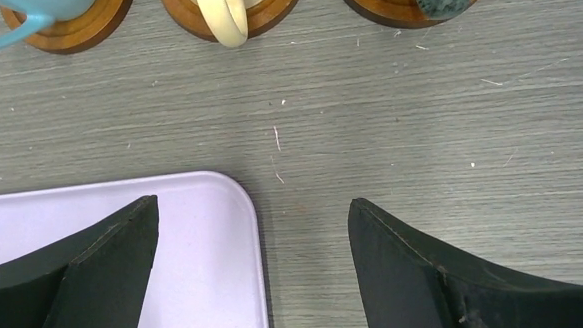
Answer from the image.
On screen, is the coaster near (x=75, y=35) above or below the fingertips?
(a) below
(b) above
b
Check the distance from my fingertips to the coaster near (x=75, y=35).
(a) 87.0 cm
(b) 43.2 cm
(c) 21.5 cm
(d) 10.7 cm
c
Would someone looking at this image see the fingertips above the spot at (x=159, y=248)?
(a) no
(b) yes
b
